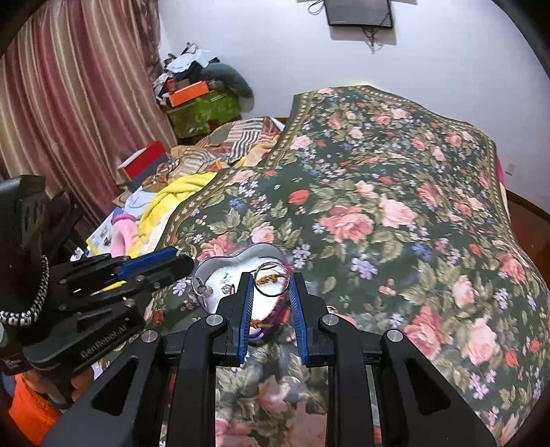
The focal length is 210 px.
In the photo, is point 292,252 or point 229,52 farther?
point 229,52

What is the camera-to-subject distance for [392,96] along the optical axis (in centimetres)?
55.8

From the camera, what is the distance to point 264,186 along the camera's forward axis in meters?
0.333

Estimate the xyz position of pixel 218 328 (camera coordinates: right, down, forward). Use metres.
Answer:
(-0.019, 0.038, 0.073)

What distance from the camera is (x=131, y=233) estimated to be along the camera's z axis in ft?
1.768

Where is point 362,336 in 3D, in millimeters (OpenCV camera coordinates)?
(37, 43, 70)

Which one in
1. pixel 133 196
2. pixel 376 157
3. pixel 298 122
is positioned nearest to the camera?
pixel 376 157

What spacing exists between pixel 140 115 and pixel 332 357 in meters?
1.918

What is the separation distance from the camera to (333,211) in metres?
0.253

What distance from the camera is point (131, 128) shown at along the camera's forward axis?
52.54 inches

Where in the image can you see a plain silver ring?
(271, 282)

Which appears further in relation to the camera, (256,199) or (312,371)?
(256,199)

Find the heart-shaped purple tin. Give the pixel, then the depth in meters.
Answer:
(220, 266), 0.231 meters

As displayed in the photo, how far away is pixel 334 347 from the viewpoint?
6.4 cm

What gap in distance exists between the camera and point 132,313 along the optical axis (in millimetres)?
90

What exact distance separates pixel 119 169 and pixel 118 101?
802 millimetres

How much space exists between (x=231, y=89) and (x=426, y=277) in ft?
5.681

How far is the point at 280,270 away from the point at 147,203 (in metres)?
0.654

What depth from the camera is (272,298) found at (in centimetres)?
18.9
